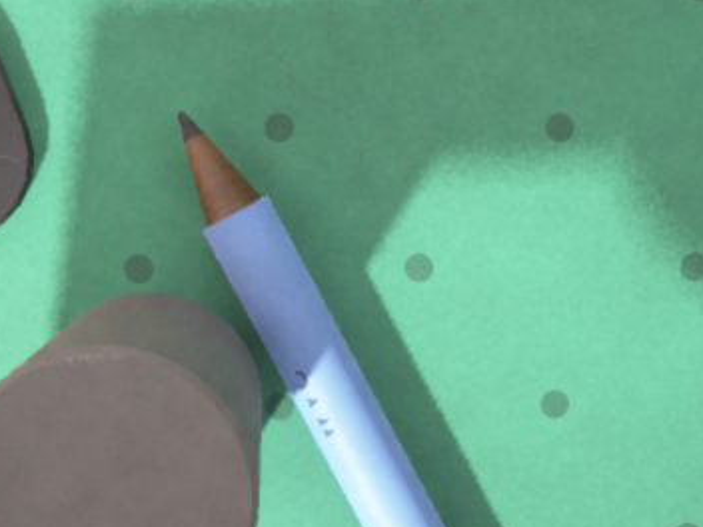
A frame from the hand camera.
Question: Estimate depth: the spot at pixel column 486, row 12.
[1] 10.7 centimetres [2] 5.3 centimetres
Answer: [1]

Question: How far away from the viewer does the cylinder near column 114, row 456 sit?
[1] 10.7 centimetres [2] 7.6 centimetres
Answer: [2]

Question: Find the distance between the cylinder near column 114, row 456 and the spot at pixel column 680, row 464.
[1] 14.8 centimetres [2] 7.0 centimetres [3] 10.1 centimetres [4] 21.5 centimetres
Answer: [2]

